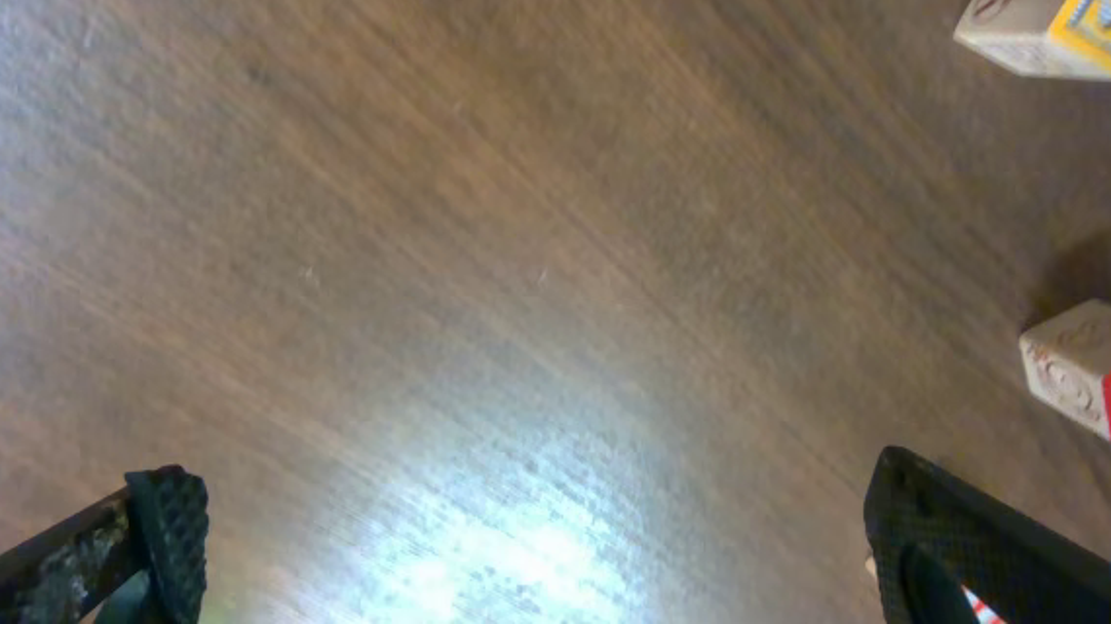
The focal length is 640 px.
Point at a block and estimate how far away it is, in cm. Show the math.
Location: (1082, 348)
Edge pixels: (1079, 307), (1079, 422)
Span in the image = 422 − 307 = 115 px
Actual span ≈ 4.0 cm
Distance = focal length × actual span / span in the image = 640 × 4.0 / 115 = 22.3 cm
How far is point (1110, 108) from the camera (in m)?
0.200
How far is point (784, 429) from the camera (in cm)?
23.0
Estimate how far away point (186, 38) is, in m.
0.160
